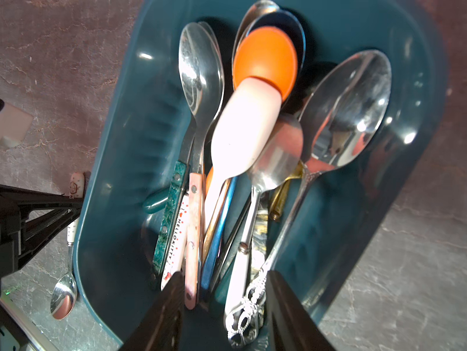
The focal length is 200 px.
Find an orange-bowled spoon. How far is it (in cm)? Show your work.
Position in the image: (266, 57)
Opposite edges: (235, 53), (298, 68)
Apparent size = √((298 - 235)² + (68 - 53)²) = 65 px
Actual size ≈ 4.0 cm
Distance from the camera = focal length · actual size / apparent size = 200 · 4.0 / 65 = 12.3 cm
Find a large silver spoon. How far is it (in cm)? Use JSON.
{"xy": [345, 106], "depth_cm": 11.1}
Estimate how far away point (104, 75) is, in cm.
21.8
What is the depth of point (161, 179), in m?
0.198
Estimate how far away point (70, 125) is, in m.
0.241
